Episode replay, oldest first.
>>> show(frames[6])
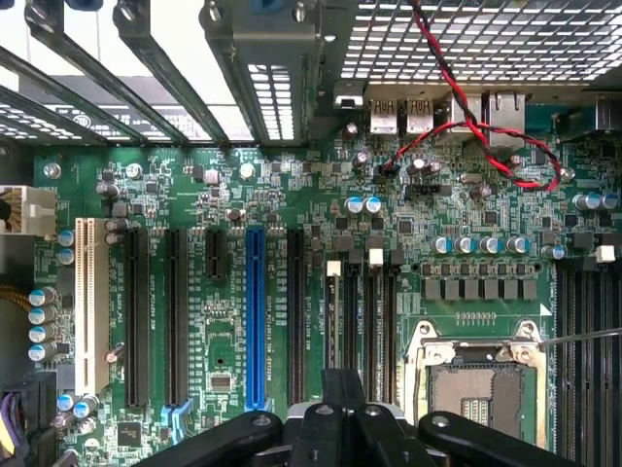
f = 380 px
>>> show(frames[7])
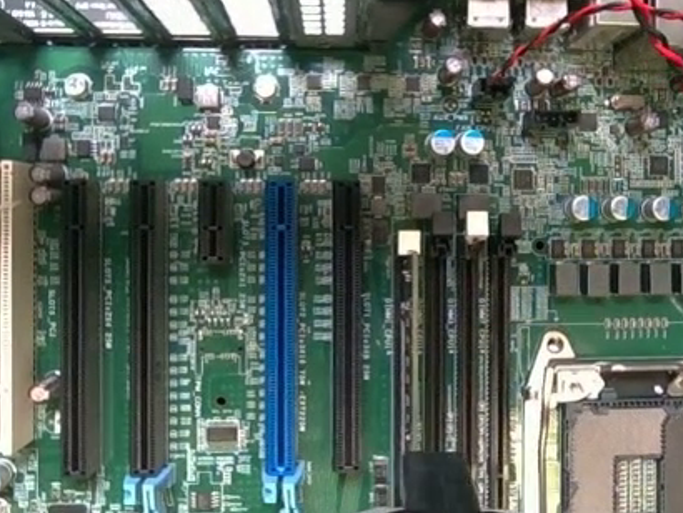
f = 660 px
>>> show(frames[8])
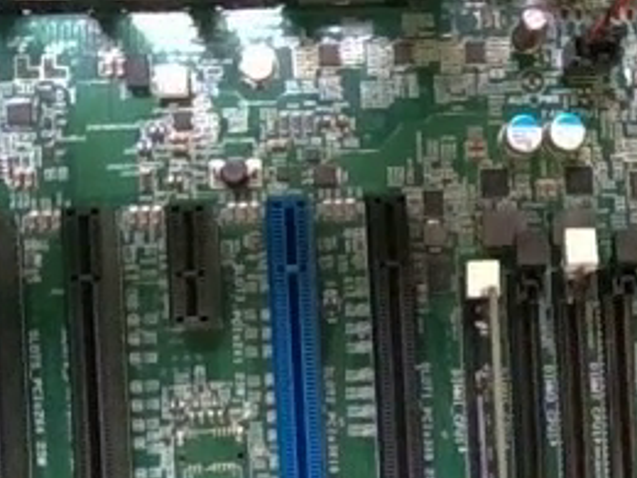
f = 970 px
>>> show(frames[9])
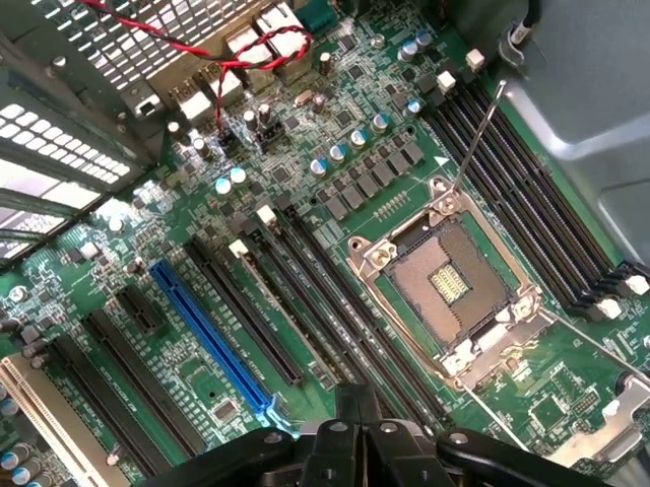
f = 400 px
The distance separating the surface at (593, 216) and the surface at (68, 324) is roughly 0.290 metres.
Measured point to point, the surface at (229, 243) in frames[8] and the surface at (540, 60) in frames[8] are 0.079 metres apart.
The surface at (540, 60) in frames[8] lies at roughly 0.214 metres from the camera.
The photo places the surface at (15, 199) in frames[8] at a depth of 0.217 metres.
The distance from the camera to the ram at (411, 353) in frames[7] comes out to 0.207 metres.
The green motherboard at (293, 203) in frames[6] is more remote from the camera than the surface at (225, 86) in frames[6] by 0.075 metres.
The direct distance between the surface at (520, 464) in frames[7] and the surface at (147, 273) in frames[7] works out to 0.133 metres.
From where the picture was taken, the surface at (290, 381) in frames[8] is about 0.199 metres away.
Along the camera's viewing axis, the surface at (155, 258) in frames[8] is 0.214 metres out.
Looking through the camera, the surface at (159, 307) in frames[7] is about 0.210 metres away.
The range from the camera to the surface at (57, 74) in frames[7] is 0.208 metres.
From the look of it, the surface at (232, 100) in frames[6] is 0.140 metres from the camera.
